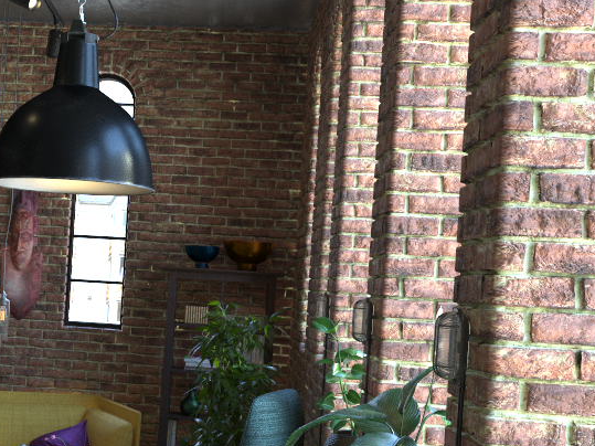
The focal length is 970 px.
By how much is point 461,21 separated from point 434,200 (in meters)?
0.56

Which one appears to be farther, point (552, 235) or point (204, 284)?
point (204, 284)

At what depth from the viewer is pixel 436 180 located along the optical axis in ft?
10.4

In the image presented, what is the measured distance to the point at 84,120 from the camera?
277 centimetres

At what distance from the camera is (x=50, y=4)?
18.4ft

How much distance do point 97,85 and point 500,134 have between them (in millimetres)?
1407

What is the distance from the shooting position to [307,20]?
6.54 metres

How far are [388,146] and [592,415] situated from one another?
1448mm

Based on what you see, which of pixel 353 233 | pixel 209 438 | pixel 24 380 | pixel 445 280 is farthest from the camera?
pixel 24 380

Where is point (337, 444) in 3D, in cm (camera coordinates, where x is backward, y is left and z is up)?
(-375, -15, -84)

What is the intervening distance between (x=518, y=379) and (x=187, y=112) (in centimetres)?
499

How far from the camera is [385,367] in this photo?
3.12m

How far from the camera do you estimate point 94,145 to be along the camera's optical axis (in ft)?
9.01

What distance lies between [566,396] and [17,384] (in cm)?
520

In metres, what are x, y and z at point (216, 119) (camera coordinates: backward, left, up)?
(-6.69, 0.55, 0.70)

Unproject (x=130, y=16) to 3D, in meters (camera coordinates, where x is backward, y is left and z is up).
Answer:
(-6.47, 1.11, 1.38)

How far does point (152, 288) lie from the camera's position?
6.59 meters

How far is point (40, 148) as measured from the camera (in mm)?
2714

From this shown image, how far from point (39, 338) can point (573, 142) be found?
5.17m

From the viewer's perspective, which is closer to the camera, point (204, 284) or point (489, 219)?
point (489, 219)

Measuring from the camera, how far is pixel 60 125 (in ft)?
8.99

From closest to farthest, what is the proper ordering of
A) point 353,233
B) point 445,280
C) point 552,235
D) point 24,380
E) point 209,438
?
point 552,235 → point 445,280 → point 353,233 → point 209,438 → point 24,380

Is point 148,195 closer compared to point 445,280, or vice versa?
point 445,280
